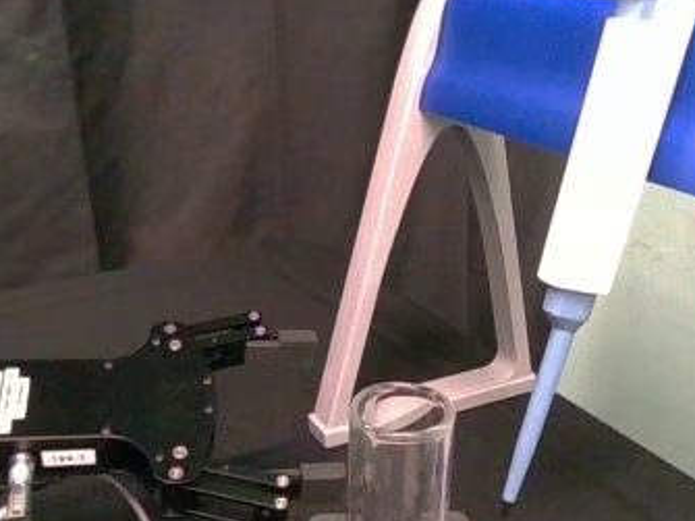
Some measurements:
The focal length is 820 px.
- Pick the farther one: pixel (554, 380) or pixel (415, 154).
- Pixel (415, 154) is more distant.
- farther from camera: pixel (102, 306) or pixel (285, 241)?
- Farther: pixel (285, 241)
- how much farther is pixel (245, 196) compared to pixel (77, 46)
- Just about 4.9 inches.
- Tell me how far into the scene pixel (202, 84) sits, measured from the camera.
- Around 29.5 inches.
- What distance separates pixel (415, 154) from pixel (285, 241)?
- 14.8 inches
